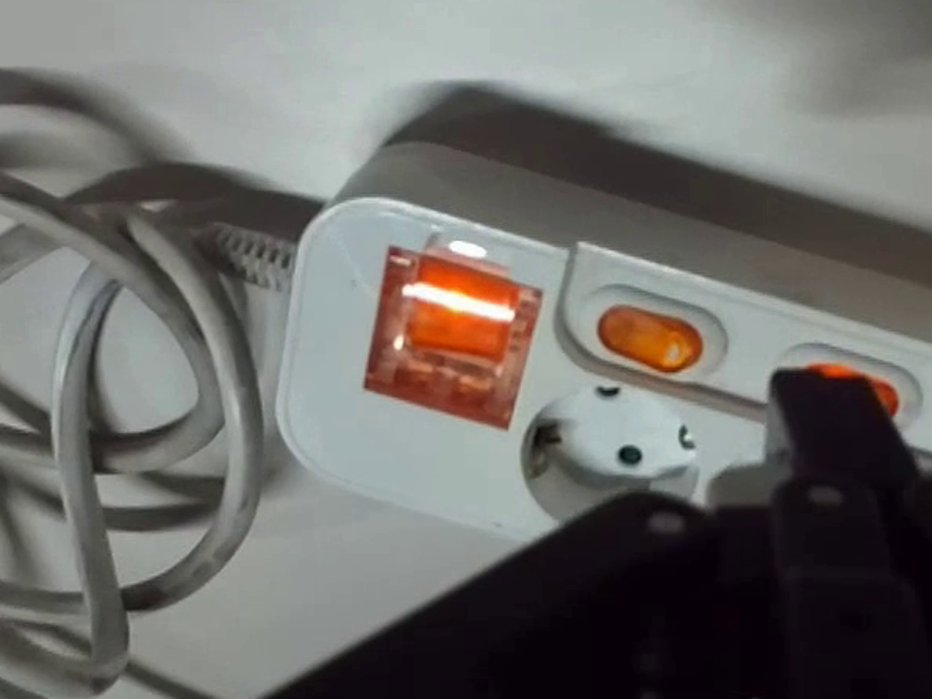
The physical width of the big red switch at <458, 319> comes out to 3.2 cm.
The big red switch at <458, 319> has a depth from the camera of 23.9 cm.
